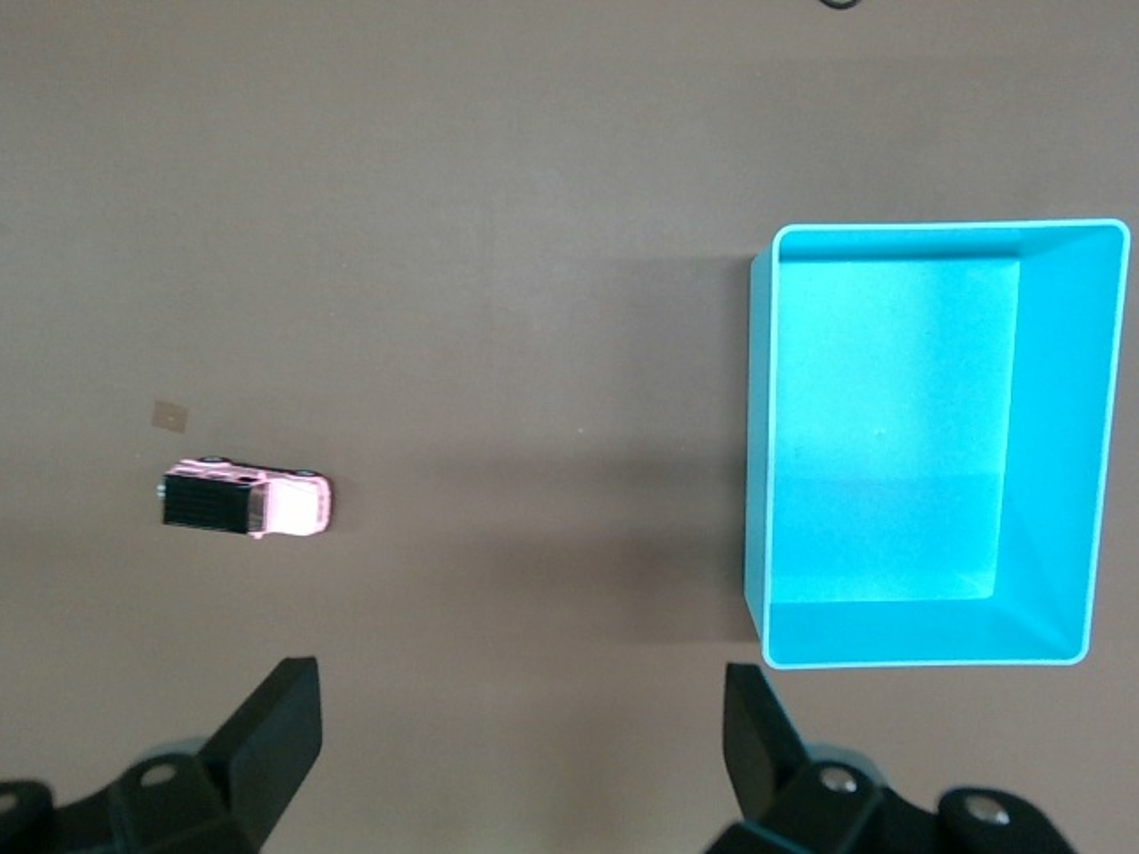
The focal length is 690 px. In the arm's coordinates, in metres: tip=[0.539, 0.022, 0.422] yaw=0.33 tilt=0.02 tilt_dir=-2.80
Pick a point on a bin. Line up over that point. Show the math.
Bin: at (764, 447)
Spot straight below the gripper: (568, 441)
Error right in the image ≈ 0.145 m
Error up in the image ≈ 0.006 m
Image right, in the arm's axes = (cos(yaw), sin(yaw)) = (cos(0.33), sin(0.33)) = (0.946, 0.324)
Image up, in the arm's axes = (-sin(yaw), cos(yaw)) = (-0.324, 0.946)
Move = error right × image right + error up × image up = 0.145 × (0.946, 0.324) + 0.006 × (-0.324, 0.946) = (0.135, 0.053) m
New position = tip + move = (0.539, 0.022) + (0.135, 0.053) = (0.674, 0.075) m
Distance to move = √(0.135² + 0.053²) = 0.145 m
Lined up to begin with (within 0.02 m)? 0.145 ≥ 0.02, so no
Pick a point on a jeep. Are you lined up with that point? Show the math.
Jeep: at (251, 504)
Spot straight below the gripper: (568, 441)
Error right in the image ≈ -0.240 m
Error up in the image ≈ -0.036 m
Image right, in the arm's axes = (cos(yaw), sin(yaw)) = (cos(0.33), sin(0.33)) = (0.946, 0.324)
Image up, in the arm's axes = (-sin(yaw), cos(yaw)) = (-0.324, 0.946)
Move = error right × image right + error up × image up = -0.240 × (0.946, 0.324) + (-0.036) × (-0.324, 0.946) = (-0.215, -0.112) m
New position = tip + move = (0.539, 0.022) + (-0.215, -0.112) = (0.324, -0.090) m
Distance to move = √((-0.215)² + (-0.112)²) = 0.242 m
Lined up (within 0.02 m)? 0.242 ≥ 0.02, so no
